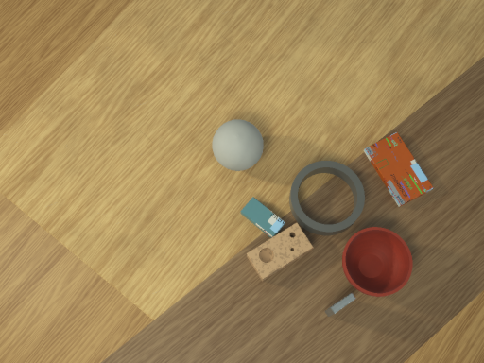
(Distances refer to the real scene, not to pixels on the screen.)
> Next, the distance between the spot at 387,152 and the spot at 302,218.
About 14.9 centimetres
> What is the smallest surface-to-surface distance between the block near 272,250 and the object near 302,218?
About 0.5 centimetres
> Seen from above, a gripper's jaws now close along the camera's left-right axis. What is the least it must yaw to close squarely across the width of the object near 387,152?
About 25°
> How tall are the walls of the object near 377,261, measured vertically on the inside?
About 4.0 centimetres
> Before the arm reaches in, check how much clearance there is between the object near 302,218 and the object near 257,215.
About 1.6 centimetres
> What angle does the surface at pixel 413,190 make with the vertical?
About 89°
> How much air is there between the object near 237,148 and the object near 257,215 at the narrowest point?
About 3.6 centimetres
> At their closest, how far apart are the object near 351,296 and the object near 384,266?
About 1.0 centimetres
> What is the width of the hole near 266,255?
About 1.9 centimetres
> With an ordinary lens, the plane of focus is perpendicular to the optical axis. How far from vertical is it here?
About 73°
